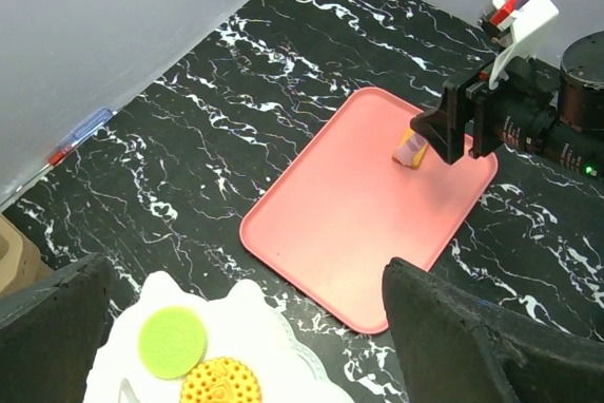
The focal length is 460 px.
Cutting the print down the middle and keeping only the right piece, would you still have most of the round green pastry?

No

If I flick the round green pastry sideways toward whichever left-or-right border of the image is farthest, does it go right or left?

Right

